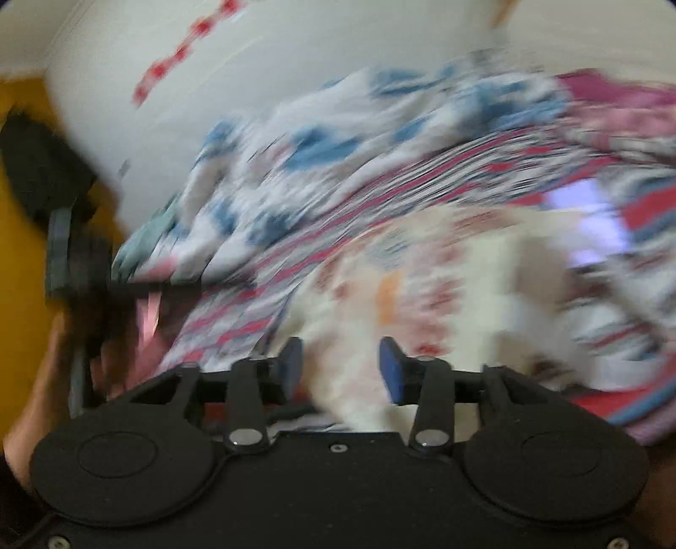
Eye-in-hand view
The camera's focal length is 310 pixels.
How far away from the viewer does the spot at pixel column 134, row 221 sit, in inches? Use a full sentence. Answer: Measured from the camera, the spot at pixel column 134, row 221 is 67.6 in away.
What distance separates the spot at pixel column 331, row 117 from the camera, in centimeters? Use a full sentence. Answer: The spot at pixel column 331, row 117 is at a depth of 89.1 cm.
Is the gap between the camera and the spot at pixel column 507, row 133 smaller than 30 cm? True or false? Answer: False
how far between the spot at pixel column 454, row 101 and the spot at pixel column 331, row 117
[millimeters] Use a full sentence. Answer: The segment joining the spot at pixel column 454, row 101 and the spot at pixel column 331, row 117 has a length of 397 mm.
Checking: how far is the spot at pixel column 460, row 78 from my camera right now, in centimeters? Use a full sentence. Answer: From the lens, the spot at pixel column 460, row 78 is about 93.2 cm away.
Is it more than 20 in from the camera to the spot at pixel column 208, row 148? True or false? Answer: True
